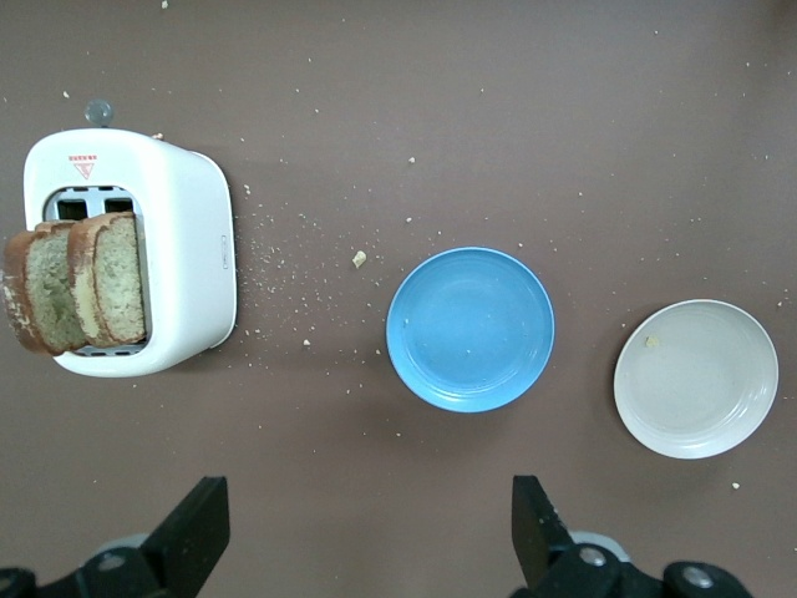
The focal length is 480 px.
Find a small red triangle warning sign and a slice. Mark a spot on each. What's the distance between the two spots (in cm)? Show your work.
Small red triangle warning sign: at (84, 167), depth ≈ 41.0 cm
Slice: at (37, 298), depth ≈ 36.6 cm
Difference in the image plane ≈ 11.3 cm
Depth difference = 41.0 - 36.6 = 4.4 cm
Distance = √(difference in the image plane² + depth difference²) = √(11.3² + 4.4²) = 12.1 cm
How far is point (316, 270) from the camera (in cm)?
58.0
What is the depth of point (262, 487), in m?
0.618
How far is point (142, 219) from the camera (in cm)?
41.8
